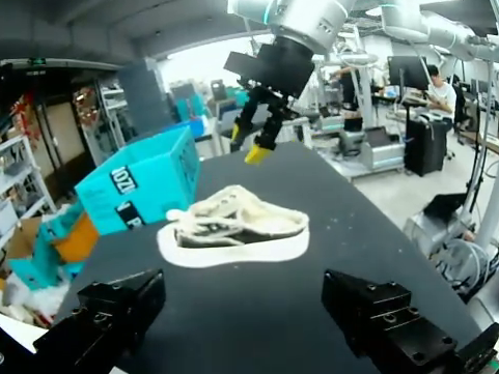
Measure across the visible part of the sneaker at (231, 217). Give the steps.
Actual size ≈ 12.4 cm
Opposite edges: (229, 187), (235, 261)
Apparent size = sqrt((235 - 229)^2 + (261 - 187)^2) = 74 px
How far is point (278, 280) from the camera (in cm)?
30.0
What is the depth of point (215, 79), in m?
4.677
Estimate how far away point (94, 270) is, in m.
0.390
